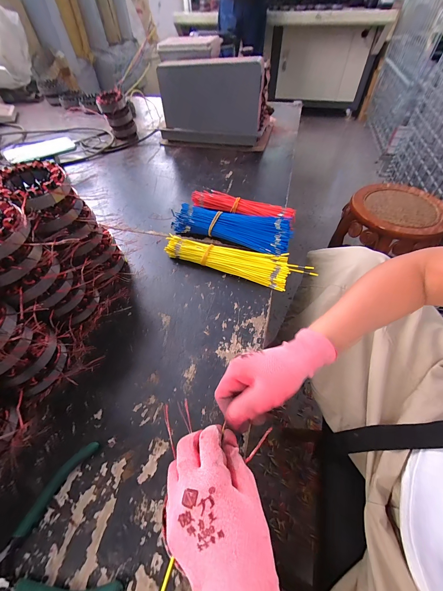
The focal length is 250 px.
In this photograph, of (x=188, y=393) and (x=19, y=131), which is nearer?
(x=188, y=393)

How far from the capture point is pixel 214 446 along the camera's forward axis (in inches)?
8.90

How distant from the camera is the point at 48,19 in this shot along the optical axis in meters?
1.31

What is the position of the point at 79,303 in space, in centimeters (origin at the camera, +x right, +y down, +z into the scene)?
(-23.0, 1.4, 39.7)

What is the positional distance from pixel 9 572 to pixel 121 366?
0.694ft

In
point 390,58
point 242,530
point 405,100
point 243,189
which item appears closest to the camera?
point 242,530

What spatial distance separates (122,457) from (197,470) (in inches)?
5.15

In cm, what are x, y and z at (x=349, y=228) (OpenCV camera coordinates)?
(45.5, -23.9, 87.4)

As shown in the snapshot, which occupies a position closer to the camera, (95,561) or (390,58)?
(95,561)

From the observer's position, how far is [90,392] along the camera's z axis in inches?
13.36

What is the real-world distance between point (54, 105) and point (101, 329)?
4.087 feet

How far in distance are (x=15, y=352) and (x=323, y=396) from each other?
47.4 centimetres

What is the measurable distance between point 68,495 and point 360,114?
2.88 m

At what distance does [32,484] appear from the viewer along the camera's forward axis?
28.0 centimetres

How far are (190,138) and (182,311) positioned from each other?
2.096 feet

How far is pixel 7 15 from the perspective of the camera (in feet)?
3.52

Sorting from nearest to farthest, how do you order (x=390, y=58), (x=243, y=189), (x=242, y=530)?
(x=242, y=530) → (x=243, y=189) → (x=390, y=58)

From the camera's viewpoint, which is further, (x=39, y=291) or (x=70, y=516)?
(x=39, y=291)

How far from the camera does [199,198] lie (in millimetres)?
585

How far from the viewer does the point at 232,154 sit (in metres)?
0.76

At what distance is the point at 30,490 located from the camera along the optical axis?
0.908 ft

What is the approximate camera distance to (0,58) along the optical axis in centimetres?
117.4

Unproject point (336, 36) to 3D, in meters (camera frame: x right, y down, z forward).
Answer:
(0.839, -1.889, 1.790)
